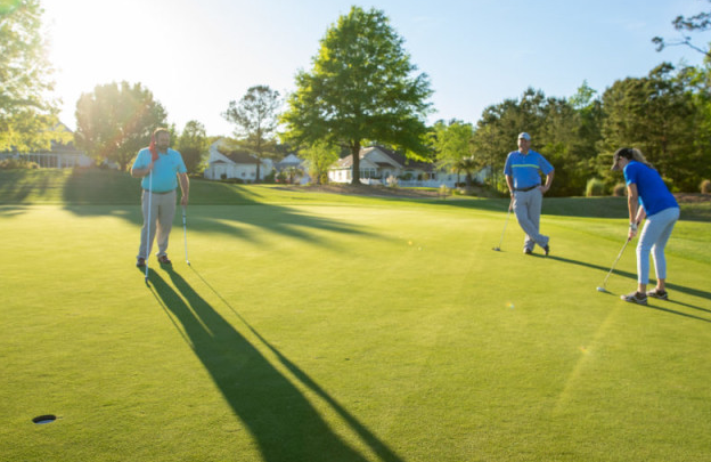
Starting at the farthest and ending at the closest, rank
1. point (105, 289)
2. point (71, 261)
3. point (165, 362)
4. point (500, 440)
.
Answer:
point (71, 261) > point (105, 289) > point (165, 362) > point (500, 440)

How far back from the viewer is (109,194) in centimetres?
2901

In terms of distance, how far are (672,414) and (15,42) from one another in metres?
51.8

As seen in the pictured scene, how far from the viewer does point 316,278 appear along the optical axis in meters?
7.48

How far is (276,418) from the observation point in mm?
3284

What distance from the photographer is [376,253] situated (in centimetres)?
984

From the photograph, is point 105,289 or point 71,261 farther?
point 71,261

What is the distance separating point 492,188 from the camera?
52081 mm

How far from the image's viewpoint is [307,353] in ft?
14.6

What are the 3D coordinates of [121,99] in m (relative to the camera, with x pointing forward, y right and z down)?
(69.80, -33.39, -18.76)

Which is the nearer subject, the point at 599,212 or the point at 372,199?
the point at 599,212

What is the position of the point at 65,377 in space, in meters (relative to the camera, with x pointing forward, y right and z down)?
(3.92, -2.28, 1.15)

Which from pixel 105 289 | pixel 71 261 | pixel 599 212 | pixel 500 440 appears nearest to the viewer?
pixel 500 440

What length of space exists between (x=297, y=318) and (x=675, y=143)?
3907cm

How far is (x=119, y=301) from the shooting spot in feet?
20.3

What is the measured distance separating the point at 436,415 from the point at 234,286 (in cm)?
440

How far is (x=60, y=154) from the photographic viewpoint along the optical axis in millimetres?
81195

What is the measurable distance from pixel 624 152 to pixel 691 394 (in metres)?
4.18

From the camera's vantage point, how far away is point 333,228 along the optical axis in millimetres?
14019

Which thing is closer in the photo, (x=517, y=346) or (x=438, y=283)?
(x=517, y=346)

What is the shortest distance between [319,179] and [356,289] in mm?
68930

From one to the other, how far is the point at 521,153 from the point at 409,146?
126 ft

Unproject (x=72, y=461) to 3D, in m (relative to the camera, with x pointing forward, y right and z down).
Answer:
(2.80, -1.58, 1.29)
